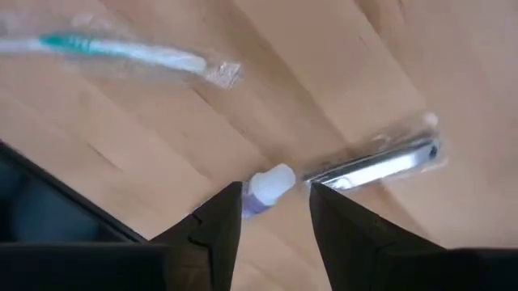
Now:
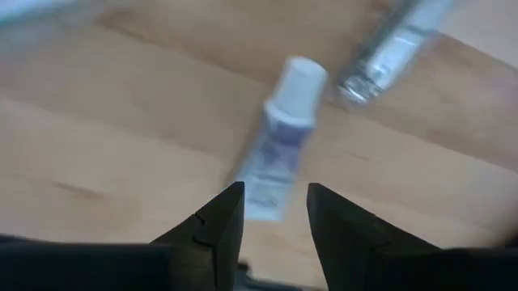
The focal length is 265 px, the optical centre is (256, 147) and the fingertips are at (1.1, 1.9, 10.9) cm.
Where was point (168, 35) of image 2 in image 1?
[224, 108]
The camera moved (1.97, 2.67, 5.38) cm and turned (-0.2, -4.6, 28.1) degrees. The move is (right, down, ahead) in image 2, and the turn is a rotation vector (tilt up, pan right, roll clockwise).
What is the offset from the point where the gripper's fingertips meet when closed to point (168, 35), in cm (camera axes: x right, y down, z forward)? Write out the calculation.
In image 1: (224, 108)
Lens distortion: small
Corrected for the turn = (224, 108) rotated by (0.2, 4.6, -28.1) degrees = (230, 122)
Shift in y = 122 - 35 = 87 px
Pixels from centre = 122 - 147 = -25 px
Depth = (focal length * move down - pixels from centre * move ahead) / shift = (265 * 2.67 - (-25) * 5.38) / 87 = (707.55 - (-134.5)) / 87 = 842.05 / 87 = 9.7 cm
Right of the camera = (x - centre x) * depth / focal length = (168 - 256) * 9.7 / 265 = -3.2 cm
Down from the camera = (y - centre y) * depth / focal length = (35 - 147) * 9.7 / 265 = -4.1 cm
Offset = (right, down, depth) - fingertips = (-3.2, -4.1, 9.7) - (1.1, 1.9, 10.9) = (-4.3, -6.0, -1.2) cm
Is that point where the fingertips would close? no
